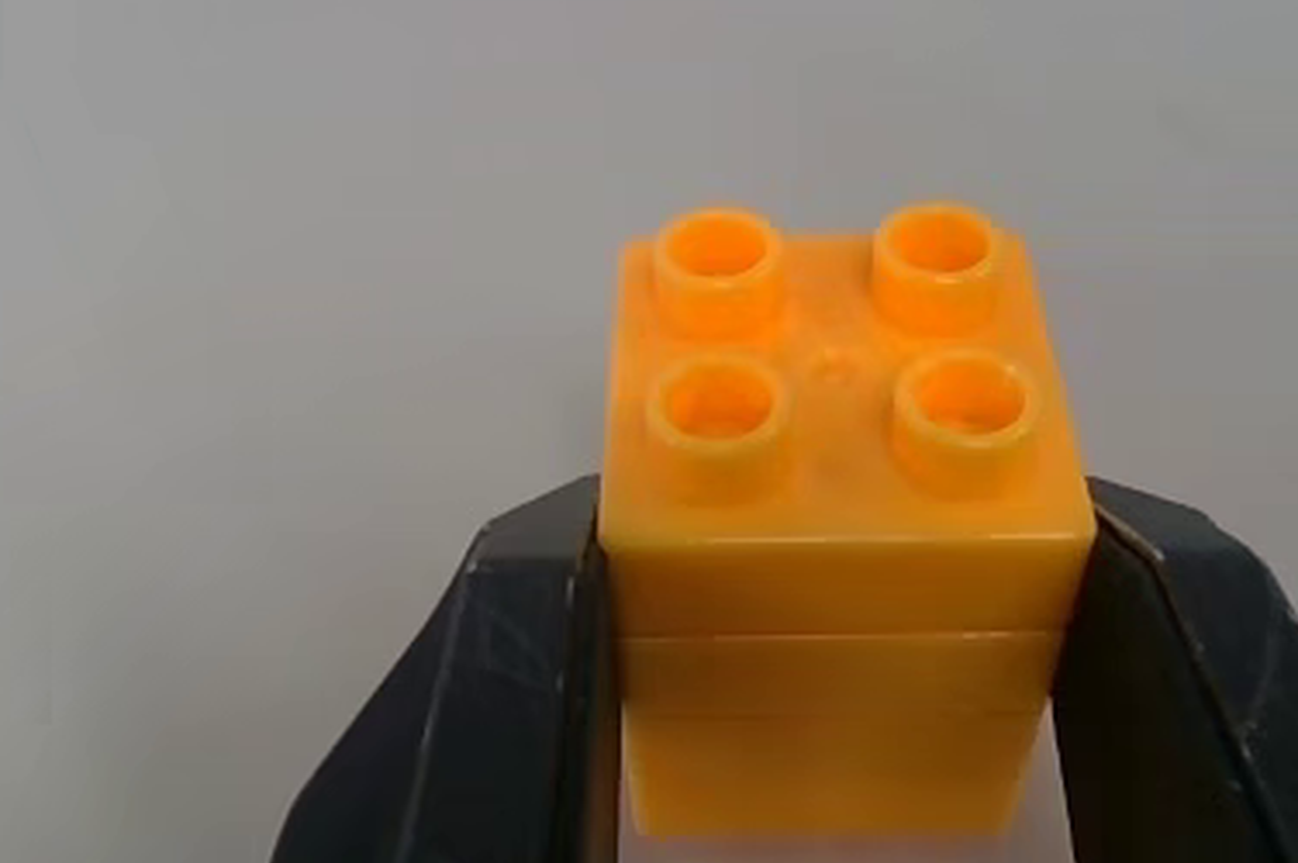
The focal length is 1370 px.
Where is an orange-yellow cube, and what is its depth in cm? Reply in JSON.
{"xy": [837, 529], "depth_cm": 8.2}
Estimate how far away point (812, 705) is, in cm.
9.4
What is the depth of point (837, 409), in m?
0.09
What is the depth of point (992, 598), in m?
0.09
